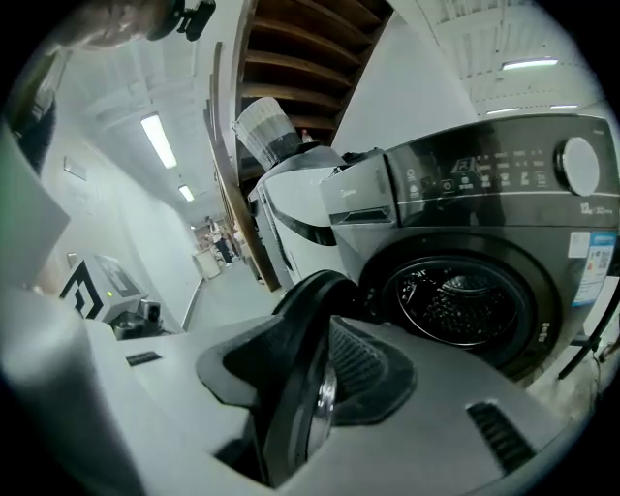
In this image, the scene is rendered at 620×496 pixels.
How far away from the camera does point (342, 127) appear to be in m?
1.486

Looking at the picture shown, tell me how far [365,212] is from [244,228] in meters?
1.490

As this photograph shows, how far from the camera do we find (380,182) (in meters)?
0.232

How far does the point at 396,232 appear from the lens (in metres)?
0.246

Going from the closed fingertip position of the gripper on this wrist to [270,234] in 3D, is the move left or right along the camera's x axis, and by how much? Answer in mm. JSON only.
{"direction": "left", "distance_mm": 260}

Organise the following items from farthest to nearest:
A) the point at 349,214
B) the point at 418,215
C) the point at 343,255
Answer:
the point at 343,255, the point at 349,214, the point at 418,215

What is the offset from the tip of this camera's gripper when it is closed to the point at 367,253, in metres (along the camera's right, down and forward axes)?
(0.139, -0.034, 0.227)

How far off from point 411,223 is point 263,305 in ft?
5.336

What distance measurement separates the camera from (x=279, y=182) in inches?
27.14

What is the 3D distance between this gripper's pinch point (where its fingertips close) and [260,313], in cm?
152.4

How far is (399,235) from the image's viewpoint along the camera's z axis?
24.6 cm

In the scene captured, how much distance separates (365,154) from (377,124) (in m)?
0.587

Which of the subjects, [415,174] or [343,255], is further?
[343,255]

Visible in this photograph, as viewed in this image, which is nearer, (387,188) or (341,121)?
(387,188)

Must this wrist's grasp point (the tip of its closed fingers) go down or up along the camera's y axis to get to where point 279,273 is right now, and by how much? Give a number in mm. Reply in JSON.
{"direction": "down", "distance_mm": 167}

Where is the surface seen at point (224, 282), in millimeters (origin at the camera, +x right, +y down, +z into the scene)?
(-1809, 766, 2709)

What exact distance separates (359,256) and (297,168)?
513mm

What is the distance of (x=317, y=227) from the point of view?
0.684m

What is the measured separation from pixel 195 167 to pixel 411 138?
12.363ft

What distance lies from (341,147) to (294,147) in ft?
3.848

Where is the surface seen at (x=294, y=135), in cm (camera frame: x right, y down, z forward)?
(-11.3, -69.1, 78.8)

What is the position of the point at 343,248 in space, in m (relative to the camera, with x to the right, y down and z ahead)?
(0.089, 0.009, 0.409)

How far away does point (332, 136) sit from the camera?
162.1 cm

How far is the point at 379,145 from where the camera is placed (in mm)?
1326

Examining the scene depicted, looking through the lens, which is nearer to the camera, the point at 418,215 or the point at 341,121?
the point at 418,215

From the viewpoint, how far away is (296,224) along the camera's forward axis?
2.345ft

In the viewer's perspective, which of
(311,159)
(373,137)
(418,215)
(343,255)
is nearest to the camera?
(418,215)
